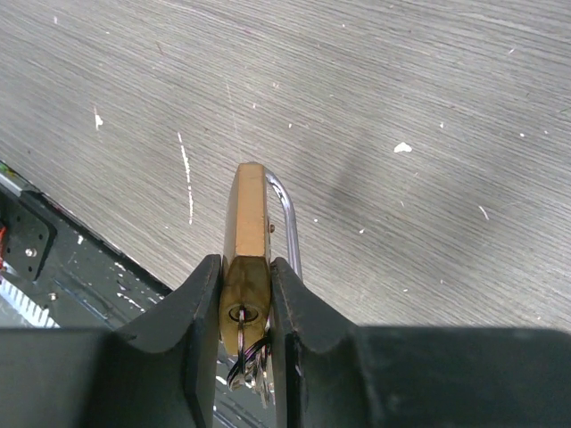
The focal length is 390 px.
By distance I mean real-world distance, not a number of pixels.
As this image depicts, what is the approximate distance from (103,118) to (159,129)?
69 mm

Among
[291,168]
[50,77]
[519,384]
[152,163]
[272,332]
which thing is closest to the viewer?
[519,384]

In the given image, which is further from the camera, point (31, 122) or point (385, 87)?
point (31, 122)

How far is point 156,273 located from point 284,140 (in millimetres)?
167

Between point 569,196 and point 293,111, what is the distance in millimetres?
182

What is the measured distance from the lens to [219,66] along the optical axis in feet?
1.024

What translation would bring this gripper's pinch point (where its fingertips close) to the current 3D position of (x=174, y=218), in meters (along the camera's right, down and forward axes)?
(-0.082, -0.016, 0.185)

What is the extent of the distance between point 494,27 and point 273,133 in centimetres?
15.6

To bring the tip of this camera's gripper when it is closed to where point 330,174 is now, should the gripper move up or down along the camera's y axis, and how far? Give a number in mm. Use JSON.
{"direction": "up", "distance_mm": 49}

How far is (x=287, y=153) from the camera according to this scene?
296 millimetres

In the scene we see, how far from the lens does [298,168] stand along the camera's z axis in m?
0.293

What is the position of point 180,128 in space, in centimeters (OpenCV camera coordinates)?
(-9.1, -7.4, 32.8)

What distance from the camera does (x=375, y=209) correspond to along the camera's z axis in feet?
0.905

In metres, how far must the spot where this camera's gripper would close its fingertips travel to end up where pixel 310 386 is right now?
0.092

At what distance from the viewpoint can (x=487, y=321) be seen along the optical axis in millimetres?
255

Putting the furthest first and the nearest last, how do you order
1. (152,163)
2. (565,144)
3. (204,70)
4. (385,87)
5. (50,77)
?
(50,77) > (152,163) > (204,70) > (385,87) > (565,144)

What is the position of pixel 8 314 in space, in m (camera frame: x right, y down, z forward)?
(-0.322, 0.117, 0.417)

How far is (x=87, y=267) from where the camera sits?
370 mm

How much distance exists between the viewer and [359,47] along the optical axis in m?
0.275

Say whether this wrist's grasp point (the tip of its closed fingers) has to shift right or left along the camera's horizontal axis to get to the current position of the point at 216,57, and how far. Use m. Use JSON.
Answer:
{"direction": "left", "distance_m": 0.041}

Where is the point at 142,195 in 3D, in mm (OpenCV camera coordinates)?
(-132, -17, 345)

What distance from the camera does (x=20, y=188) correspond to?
40.4 centimetres

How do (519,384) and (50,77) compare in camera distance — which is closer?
(519,384)

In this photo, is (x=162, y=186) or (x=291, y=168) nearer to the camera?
(x=291, y=168)

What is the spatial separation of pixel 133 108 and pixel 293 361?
0.327 meters

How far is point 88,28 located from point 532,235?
0.407m

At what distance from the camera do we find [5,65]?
0.403 meters
